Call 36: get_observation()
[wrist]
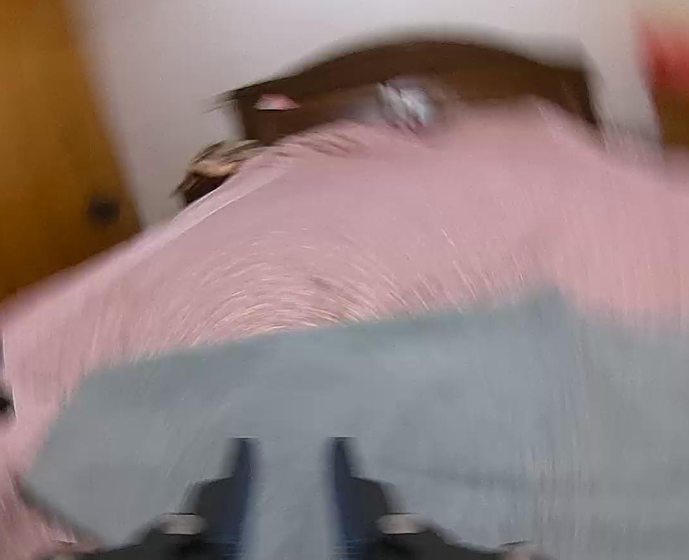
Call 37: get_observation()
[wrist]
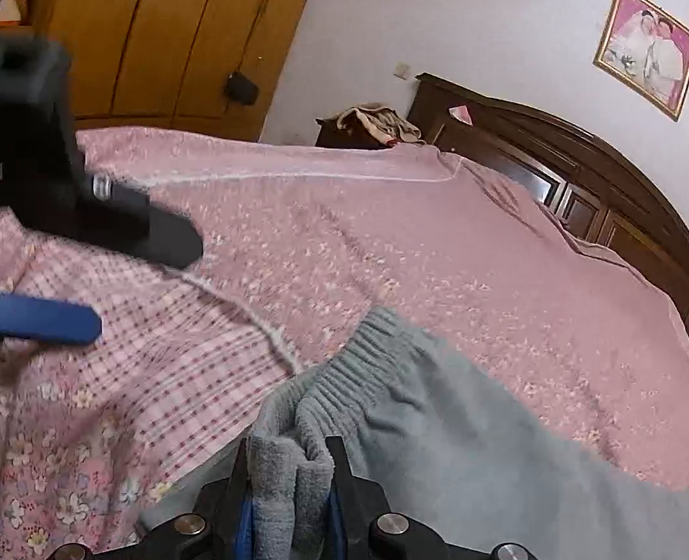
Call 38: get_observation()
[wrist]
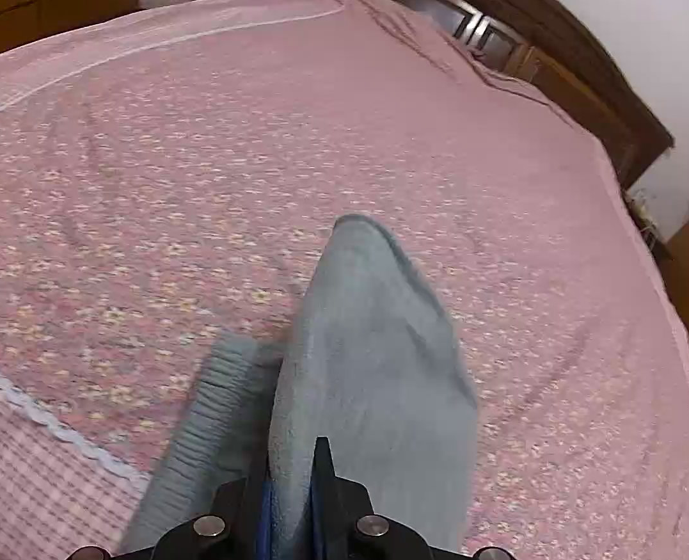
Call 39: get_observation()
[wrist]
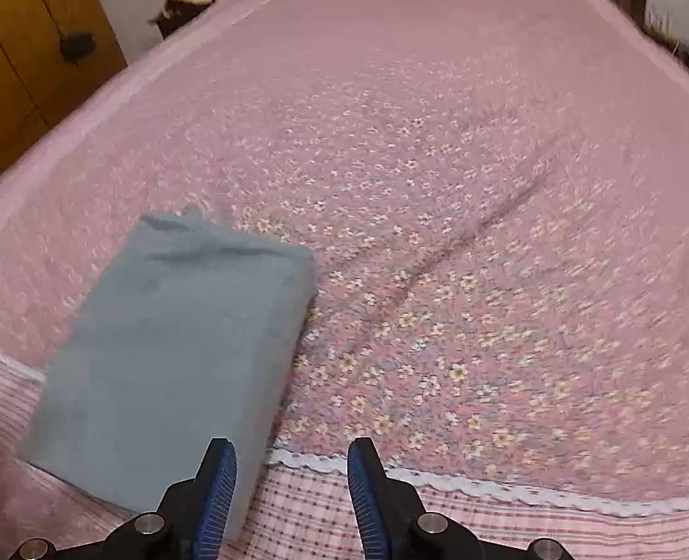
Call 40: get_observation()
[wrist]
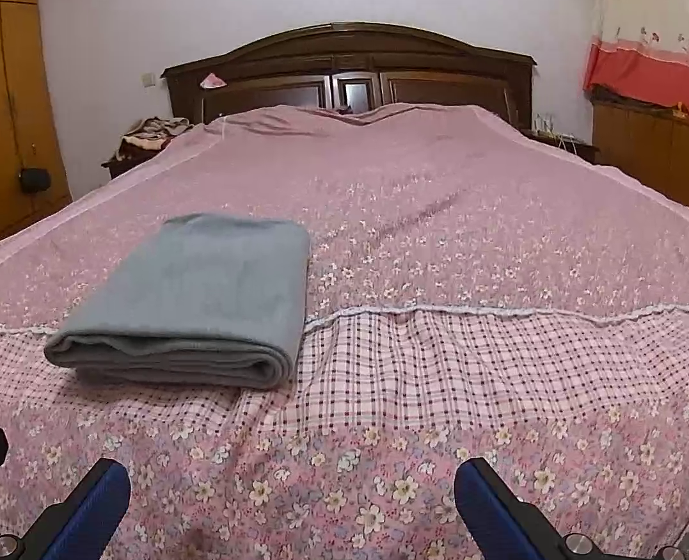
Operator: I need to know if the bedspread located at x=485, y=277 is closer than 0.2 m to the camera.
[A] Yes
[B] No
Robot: [B]
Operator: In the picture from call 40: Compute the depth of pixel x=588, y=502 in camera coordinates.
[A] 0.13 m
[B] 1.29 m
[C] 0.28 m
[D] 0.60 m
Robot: [A]
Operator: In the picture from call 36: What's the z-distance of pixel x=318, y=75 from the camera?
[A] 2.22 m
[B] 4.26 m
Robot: [A]
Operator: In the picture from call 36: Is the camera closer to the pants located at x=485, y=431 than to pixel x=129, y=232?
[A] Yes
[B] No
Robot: [A]
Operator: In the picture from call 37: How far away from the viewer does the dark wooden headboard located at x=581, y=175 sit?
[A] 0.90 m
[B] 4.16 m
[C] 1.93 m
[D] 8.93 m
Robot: [C]
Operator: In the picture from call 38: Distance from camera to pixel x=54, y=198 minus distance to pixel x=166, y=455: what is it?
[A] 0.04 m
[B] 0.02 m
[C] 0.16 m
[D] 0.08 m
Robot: [D]
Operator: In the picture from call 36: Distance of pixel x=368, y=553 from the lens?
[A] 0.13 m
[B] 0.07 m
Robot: [B]
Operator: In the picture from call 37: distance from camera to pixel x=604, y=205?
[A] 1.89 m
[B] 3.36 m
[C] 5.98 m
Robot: [A]
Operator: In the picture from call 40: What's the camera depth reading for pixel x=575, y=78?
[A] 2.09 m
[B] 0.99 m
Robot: [A]
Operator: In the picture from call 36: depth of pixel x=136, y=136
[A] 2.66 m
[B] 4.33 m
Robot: [A]
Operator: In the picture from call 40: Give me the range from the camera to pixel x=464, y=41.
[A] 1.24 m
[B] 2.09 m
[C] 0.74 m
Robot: [B]
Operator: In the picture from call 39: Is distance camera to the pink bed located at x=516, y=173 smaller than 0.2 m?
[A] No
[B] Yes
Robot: [A]
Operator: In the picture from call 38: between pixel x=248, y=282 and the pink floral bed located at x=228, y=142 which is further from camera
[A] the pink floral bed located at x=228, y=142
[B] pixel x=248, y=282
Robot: [A]
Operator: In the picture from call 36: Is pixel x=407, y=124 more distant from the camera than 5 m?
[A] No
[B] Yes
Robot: [A]
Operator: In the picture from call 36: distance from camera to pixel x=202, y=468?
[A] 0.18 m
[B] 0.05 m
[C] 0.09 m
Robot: [A]
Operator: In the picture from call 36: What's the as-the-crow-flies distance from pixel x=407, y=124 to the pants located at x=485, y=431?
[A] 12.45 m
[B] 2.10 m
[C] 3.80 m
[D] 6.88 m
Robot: [B]
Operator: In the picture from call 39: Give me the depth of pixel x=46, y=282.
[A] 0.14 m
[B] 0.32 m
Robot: [B]
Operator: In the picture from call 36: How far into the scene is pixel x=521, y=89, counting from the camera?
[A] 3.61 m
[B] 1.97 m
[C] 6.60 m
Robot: [B]
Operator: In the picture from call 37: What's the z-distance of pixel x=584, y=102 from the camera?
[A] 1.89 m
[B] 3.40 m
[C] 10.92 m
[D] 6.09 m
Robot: [A]
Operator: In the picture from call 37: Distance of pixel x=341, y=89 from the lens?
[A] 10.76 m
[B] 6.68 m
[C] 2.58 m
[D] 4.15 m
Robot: [C]
